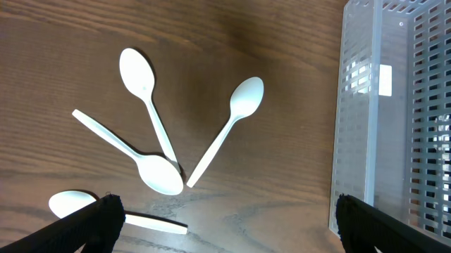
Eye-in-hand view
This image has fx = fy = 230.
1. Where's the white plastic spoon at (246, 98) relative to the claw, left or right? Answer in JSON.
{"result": "right"}
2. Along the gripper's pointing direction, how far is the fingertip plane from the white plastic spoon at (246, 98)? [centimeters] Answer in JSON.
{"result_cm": 21.8}
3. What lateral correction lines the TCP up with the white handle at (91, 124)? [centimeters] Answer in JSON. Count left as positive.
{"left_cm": 16.9}
